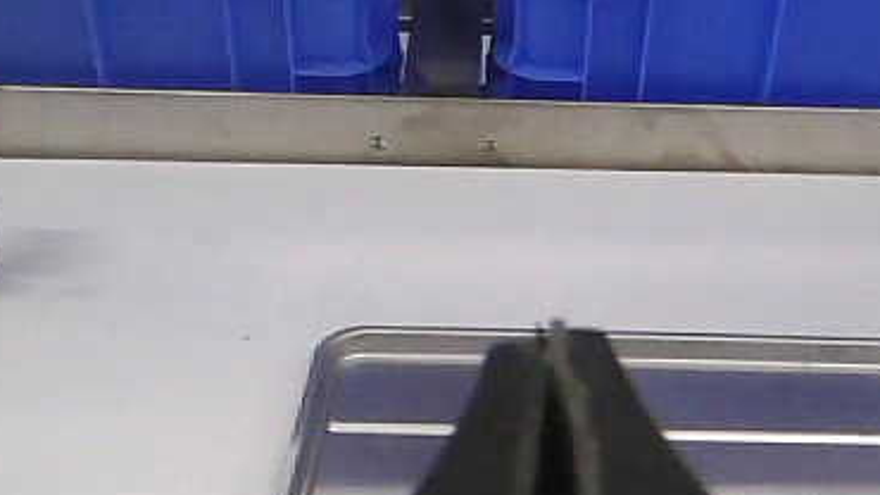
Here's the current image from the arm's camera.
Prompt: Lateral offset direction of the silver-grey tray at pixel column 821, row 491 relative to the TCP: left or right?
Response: Right

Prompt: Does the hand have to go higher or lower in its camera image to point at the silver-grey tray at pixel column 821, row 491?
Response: Down

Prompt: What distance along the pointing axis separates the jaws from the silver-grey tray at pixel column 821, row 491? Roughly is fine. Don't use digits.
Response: Two hundred twenty millimetres

